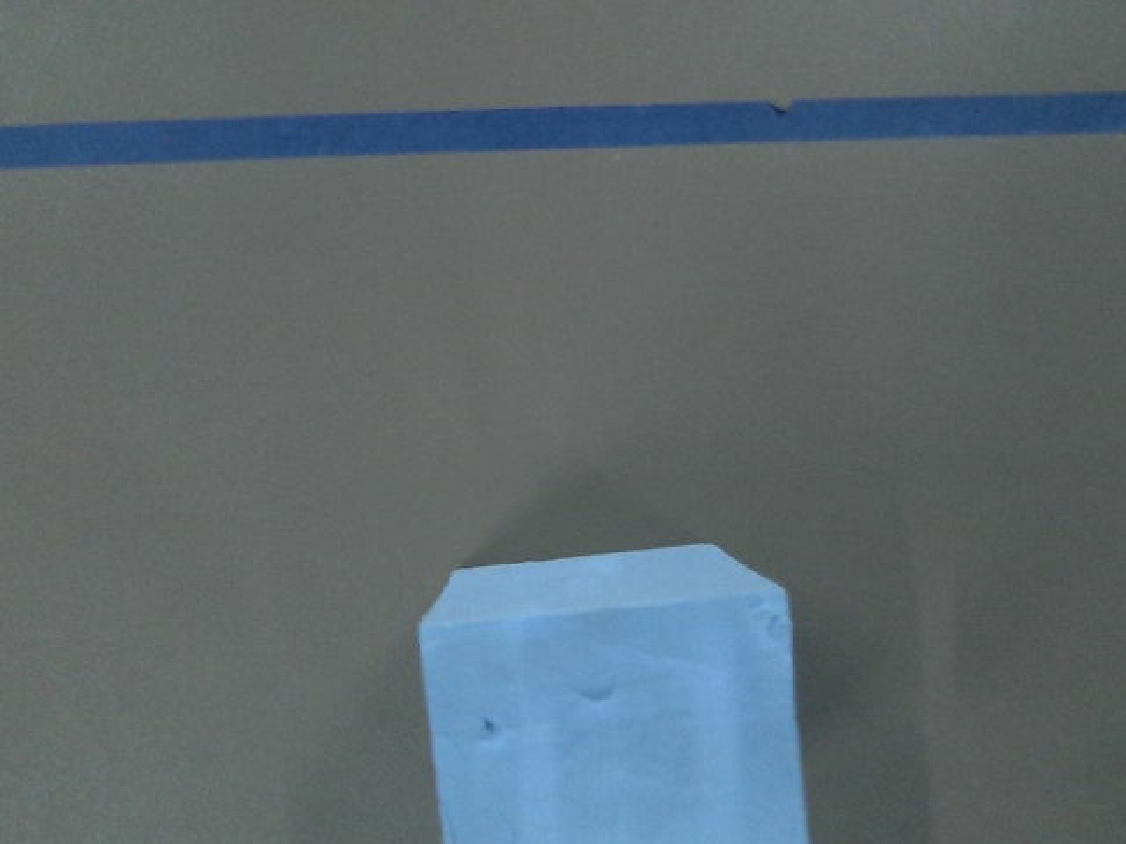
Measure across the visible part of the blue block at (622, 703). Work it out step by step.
True size ≈ 5.8 cm
Endpoints: (429, 718), (792, 691)
Size in pixels = √((792 - 429)² + (718 - 691)²) = 364 px
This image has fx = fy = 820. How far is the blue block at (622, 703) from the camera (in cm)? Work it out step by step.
Depth = focal length · true size / size in pixels = 820 · 5.8 / 364 = 13.1 cm
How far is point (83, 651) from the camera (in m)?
0.189
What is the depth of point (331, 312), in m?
0.191
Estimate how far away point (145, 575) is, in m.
0.189
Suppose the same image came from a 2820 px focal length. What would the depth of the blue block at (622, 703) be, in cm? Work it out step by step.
Depth = focal length · true size / size in pixels = 2820 · 5.8 / 364 = 44.9 cm
